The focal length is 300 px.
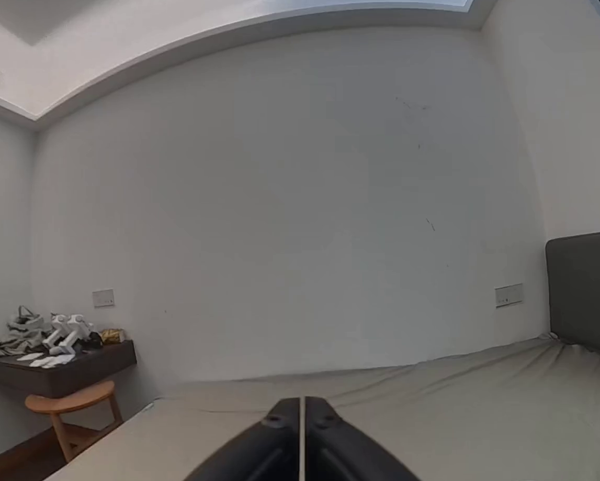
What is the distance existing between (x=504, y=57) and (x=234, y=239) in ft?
6.056

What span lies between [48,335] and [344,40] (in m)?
2.335

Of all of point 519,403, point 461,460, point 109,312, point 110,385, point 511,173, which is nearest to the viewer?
point 461,460

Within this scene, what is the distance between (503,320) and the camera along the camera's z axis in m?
1.222

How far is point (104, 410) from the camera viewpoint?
4.226 ft

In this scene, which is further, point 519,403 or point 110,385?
point 110,385

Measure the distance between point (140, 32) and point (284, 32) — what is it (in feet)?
3.279

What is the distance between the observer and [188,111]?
4.955ft

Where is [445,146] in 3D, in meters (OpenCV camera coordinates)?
(0.723, -0.486, 1.340)

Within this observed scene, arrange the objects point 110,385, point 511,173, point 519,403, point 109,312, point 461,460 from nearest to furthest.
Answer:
point 461,460 < point 519,403 < point 110,385 < point 511,173 < point 109,312

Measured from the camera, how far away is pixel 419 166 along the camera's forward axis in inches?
52.95

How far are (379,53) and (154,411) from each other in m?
2.088

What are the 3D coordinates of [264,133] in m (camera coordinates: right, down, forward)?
(-0.176, -0.541, 1.444)

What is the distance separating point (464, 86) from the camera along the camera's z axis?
1.359 meters

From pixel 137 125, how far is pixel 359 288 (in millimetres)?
1557

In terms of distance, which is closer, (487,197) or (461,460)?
(461,460)

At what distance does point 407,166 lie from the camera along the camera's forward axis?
4.435ft

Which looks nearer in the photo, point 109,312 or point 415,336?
point 415,336

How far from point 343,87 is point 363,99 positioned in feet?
0.401

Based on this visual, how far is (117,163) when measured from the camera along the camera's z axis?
5.025 ft

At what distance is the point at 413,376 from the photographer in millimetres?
1103

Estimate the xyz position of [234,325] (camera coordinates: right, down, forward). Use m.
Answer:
(-0.318, 0.405, 1.371)

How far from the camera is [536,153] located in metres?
1.216
